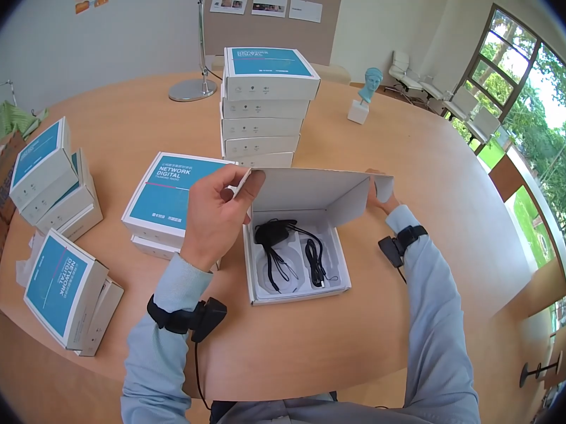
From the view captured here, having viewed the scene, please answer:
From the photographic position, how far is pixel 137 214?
0.307m

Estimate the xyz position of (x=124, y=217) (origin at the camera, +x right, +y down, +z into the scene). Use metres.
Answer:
(-0.267, 0.010, 0.297)

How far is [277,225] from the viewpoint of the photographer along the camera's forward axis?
1.456 ft

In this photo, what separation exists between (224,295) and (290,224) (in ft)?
0.631

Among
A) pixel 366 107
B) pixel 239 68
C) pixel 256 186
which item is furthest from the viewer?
pixel 366 107

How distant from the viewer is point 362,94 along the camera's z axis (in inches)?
26.74

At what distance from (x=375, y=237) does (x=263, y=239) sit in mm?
258

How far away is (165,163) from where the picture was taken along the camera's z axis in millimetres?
375

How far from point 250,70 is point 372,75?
49.3cm

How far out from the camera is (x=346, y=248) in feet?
1.468

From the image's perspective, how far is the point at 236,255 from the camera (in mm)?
397

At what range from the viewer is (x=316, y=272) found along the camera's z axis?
0.403m

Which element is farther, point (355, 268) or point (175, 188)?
point (355, 268)

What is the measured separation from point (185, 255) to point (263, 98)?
0.310 metres

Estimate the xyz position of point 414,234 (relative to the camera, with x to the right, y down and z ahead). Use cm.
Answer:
(25.4, 4.3, 36.5)

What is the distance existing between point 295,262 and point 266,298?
98mm

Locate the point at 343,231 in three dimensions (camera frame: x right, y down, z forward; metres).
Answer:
(0.133, 0.043, 0.465)

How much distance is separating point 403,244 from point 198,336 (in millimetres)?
400

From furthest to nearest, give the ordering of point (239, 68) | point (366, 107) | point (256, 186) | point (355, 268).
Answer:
point (366, 107)
point (355, 268)
point (239, 68)
point (256, 186)

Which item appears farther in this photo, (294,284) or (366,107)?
(366,107)

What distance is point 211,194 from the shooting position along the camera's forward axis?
8.95 inches

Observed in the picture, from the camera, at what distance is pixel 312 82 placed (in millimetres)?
359

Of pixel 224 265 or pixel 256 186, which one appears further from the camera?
pixel 224 265
